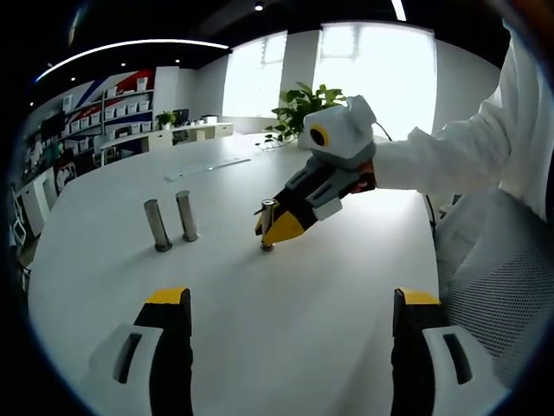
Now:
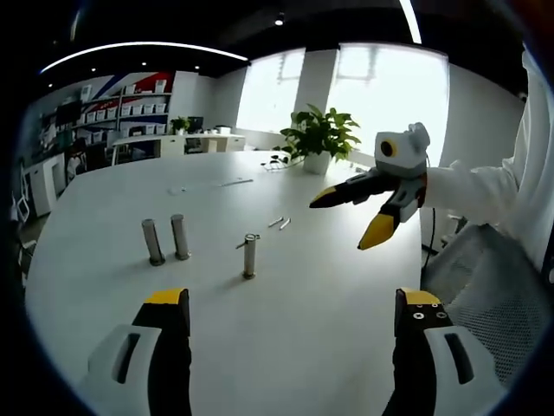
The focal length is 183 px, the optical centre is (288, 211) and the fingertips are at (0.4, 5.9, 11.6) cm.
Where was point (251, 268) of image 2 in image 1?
[269, 238]
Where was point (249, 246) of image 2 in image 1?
[267, 211]
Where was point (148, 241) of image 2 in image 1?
[152, 225]
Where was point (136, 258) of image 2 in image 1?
[140, 247]
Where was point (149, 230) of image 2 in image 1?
[153, 211]
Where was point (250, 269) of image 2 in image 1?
[269, 239]
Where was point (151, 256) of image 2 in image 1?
[157, 242]
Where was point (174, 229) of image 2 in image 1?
[180, 208]
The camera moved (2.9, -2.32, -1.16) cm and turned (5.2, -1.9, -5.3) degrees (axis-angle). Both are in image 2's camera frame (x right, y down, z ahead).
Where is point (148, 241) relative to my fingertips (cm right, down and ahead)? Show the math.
Match in image 1: (152, 225)
Lens distortion: too large to triangulate
Depth ≈ 19.0 cm
Right of the camera ≈ -18.8 cm
Down from the camera ≈ 4.0 cm
Offset = (right, down, depth) - fingertips = (-18.8, 4.0, 19.0) - (0.4, 5.9, 11.6) = (-19.2, -1.9, 7.4) cm
Is that point where the fingertips would close? no
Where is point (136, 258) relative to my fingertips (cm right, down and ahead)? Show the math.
Match in image 1: (140, 247)
Lens distortion: too large to triangulate
Depth ≈ 19.9 cm
Right of the camera ≈ -23.1 cm
Down from the camera ≈ 7.2 cm
Offset = (right, down, depth) - fingertips = (-23.1, 7.2, 19.9) - (0.4, 5.9, 11.6) = (-23.5, 1.3, 8.3) cm
Is that point where the fingertips would close? no
